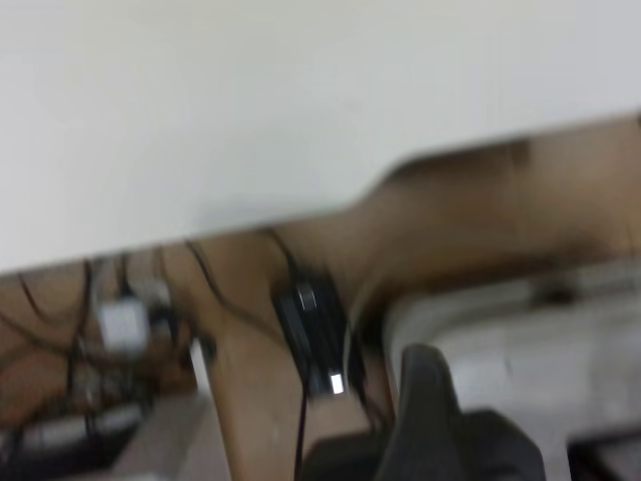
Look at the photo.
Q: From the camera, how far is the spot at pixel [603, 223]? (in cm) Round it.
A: 118 cm.
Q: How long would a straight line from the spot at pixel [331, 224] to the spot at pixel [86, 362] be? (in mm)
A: 568 mm.
